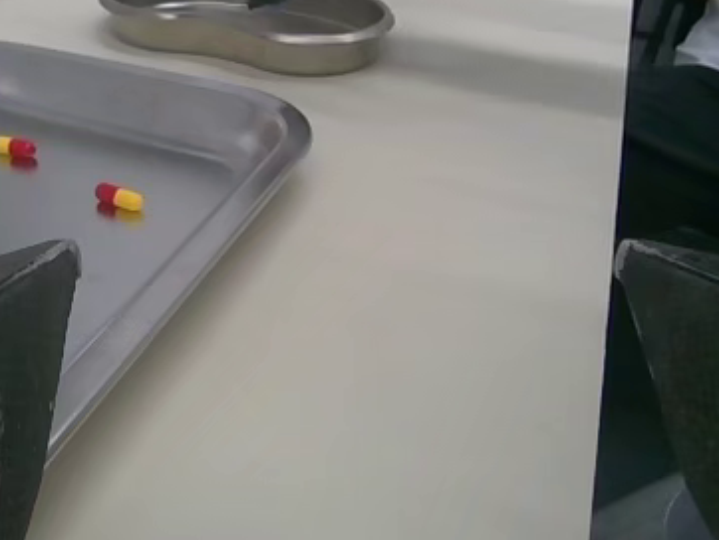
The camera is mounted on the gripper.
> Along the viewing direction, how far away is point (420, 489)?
The camera is 8.0in from point (420, 489).
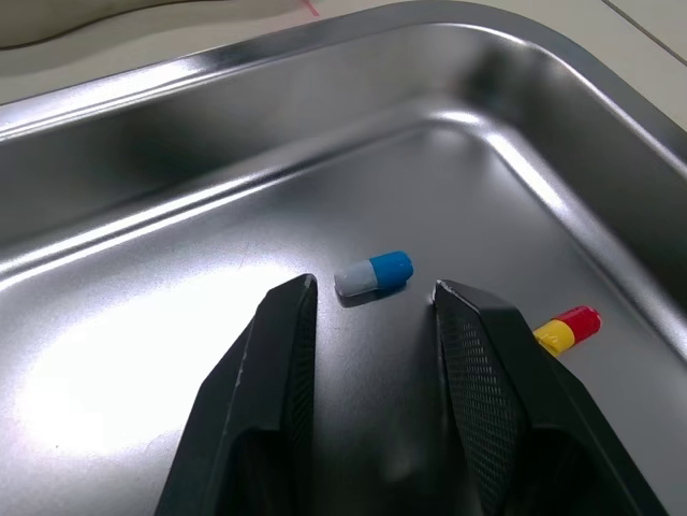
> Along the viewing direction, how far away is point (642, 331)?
The camera is 4.5in from point (642, 331).
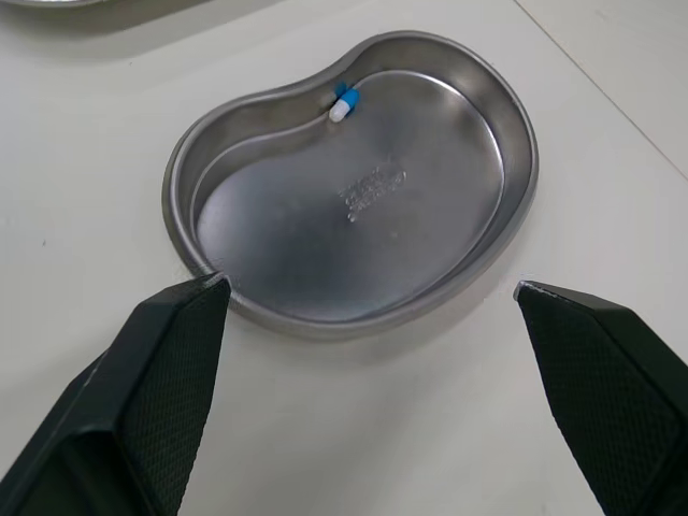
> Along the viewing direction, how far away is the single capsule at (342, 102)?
The camera is 8.1in from the single capsule at (342, 102).
